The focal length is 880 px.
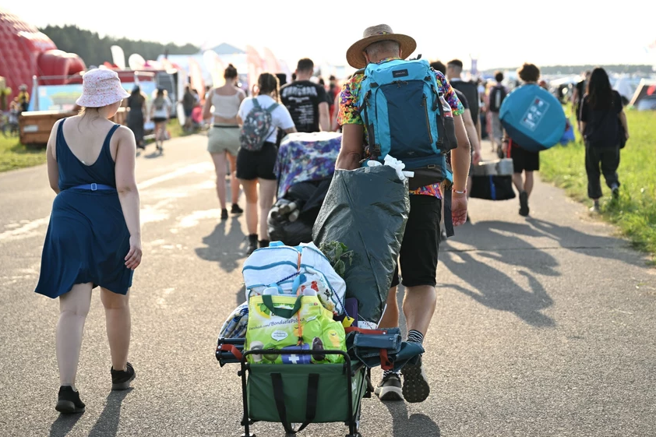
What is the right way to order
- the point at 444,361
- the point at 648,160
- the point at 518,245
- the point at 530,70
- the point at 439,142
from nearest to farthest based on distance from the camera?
the point at 439,142 < the point at 444,361 < the point at 518,245 < the point at 530,70 < the point at 648,160

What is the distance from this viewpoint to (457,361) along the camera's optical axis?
18.0 feet

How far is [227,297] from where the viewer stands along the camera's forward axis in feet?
24.1

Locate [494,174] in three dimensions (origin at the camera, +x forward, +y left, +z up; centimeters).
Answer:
(1139, -216, 58)

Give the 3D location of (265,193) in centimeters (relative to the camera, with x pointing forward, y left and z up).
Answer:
(907, 64, 26)

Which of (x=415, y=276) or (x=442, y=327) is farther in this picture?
(x=442, y=327)

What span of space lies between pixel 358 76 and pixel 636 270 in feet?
14.5

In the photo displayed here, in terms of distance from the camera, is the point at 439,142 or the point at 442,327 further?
the point at 442,327

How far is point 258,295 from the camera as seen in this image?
3.81 m

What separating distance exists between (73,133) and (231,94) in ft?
20.7

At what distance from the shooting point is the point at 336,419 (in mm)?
3784

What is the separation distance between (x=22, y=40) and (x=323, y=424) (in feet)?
155

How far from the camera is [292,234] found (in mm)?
6628

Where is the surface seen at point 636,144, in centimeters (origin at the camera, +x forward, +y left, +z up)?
(2112, -745, 179)

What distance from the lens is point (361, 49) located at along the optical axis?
4.99 metres

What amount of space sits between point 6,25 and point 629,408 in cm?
4831

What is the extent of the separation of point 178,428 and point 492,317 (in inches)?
115

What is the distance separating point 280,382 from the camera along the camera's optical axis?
12.1 ft

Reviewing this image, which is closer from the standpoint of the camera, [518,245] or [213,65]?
[518,245]

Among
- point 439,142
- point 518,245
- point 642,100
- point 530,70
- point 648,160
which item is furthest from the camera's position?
point 642,100

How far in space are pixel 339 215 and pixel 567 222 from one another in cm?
717

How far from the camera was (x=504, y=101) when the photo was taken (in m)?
12.1

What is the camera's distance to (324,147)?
23.1ft
